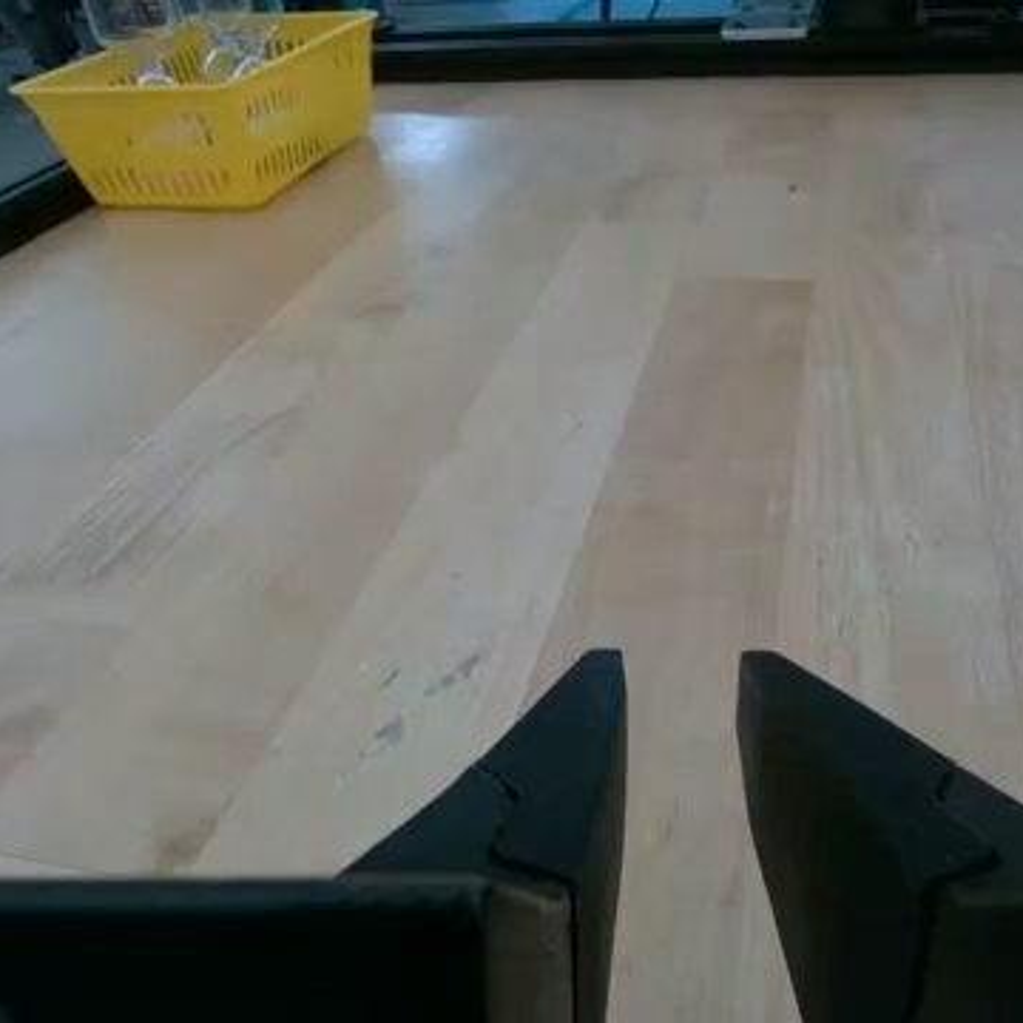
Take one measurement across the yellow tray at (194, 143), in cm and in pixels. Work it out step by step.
True size ≈ 15.6 cm
Edge pixels: (53, 138), (371, 97)
Size in the image = √((371 − 53)² + (138 − 97)²) = 321 px
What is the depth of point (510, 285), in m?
0.337
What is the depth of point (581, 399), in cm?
27.2
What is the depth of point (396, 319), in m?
0.323
